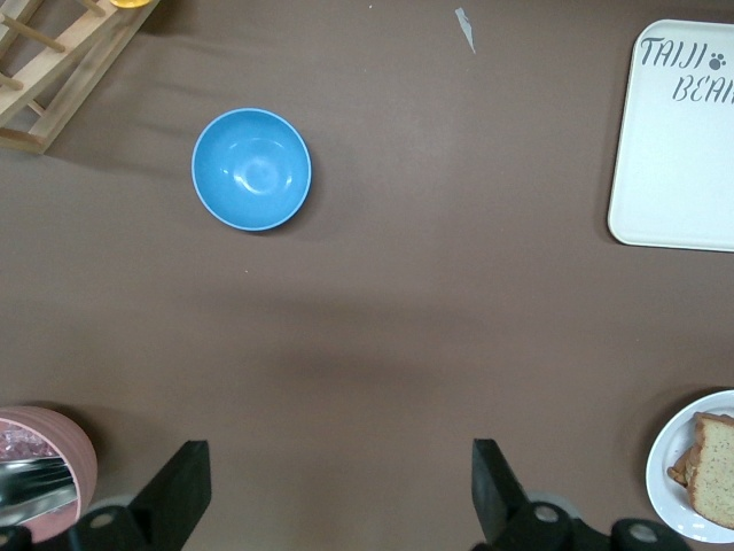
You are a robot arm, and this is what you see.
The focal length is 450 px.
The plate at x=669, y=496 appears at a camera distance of 61 cm.
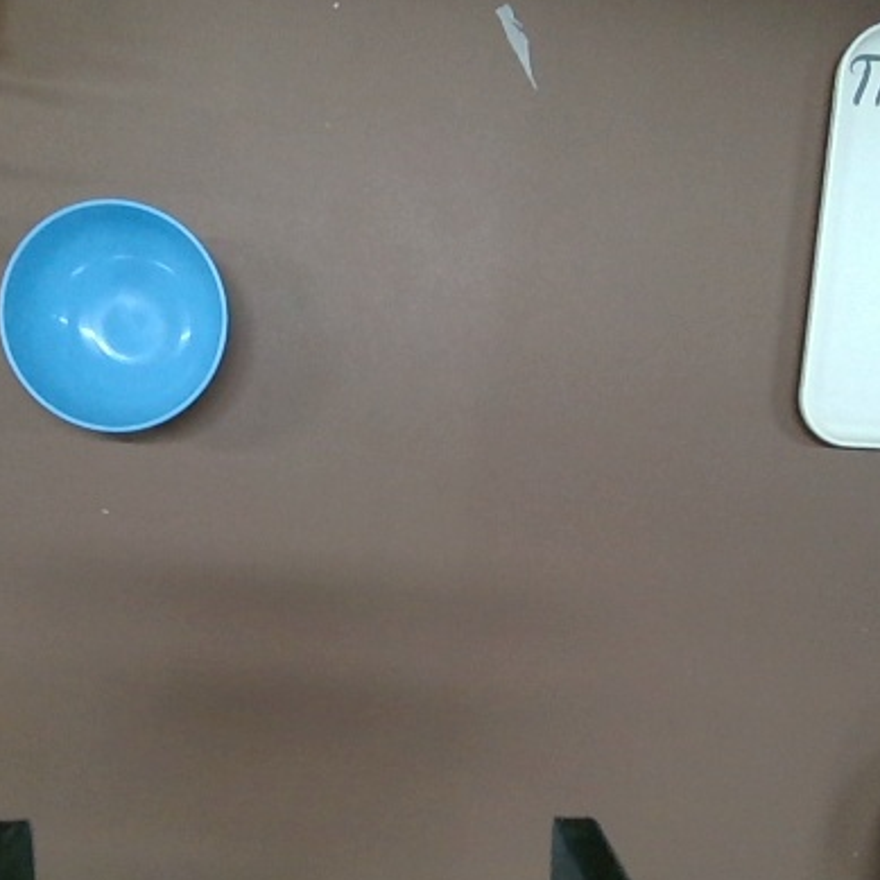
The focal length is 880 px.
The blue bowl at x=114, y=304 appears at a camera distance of 55 cm.
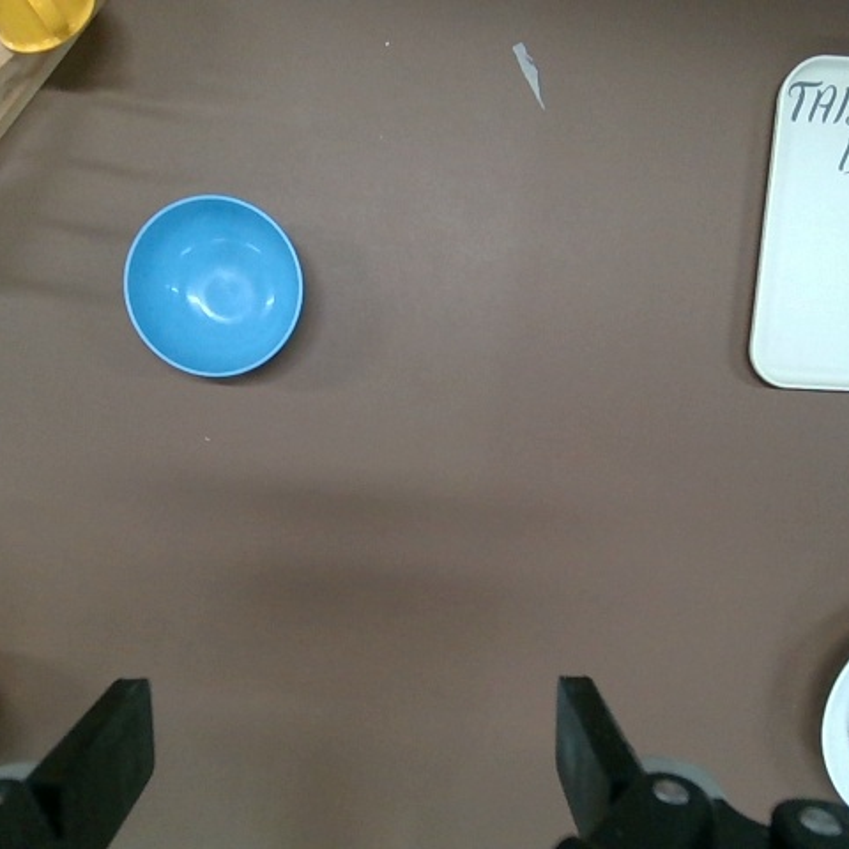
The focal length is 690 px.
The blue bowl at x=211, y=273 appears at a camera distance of 55 cm.
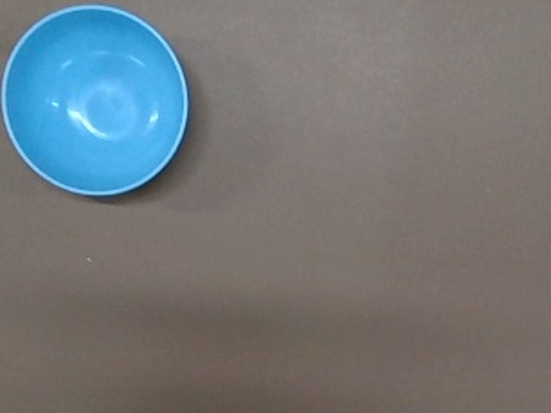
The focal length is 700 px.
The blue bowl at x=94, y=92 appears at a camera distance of 54 cm.
